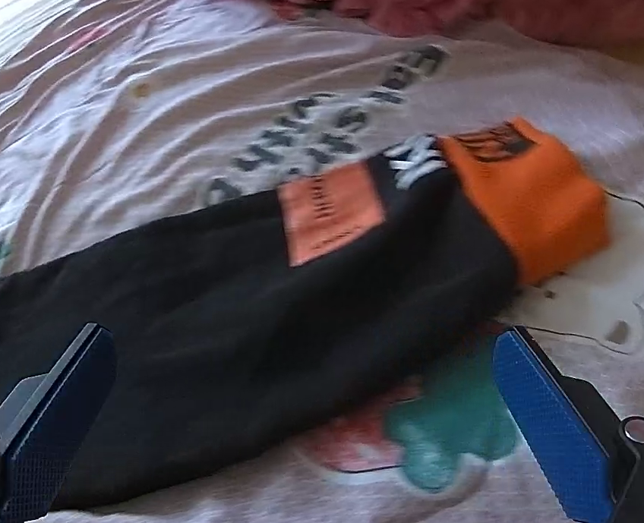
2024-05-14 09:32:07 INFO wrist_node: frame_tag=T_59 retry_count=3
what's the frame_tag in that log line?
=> T_59
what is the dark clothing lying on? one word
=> sheet
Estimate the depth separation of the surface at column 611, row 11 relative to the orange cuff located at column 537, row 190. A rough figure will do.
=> Around 59 mm
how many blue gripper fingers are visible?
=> two
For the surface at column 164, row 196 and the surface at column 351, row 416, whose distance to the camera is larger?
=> The surface at column 164, row 196
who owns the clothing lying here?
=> Can't tell who owns it from a photo.
